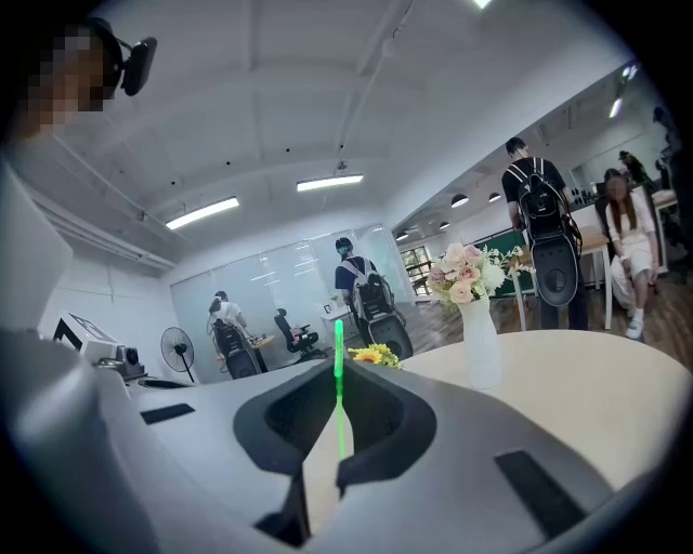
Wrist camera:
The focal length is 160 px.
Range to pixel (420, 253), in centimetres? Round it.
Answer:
I'd say 416 centimetres.
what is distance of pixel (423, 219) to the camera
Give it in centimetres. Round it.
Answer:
Estimated at 408 centimetres.
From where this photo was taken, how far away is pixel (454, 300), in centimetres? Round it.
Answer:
Looks like 26 centimetres.
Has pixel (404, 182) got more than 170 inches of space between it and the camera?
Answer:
no
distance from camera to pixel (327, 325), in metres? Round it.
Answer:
It's about 2.81 metres away.
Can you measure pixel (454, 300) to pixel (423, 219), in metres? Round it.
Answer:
Somewhere around 4.63 metres.
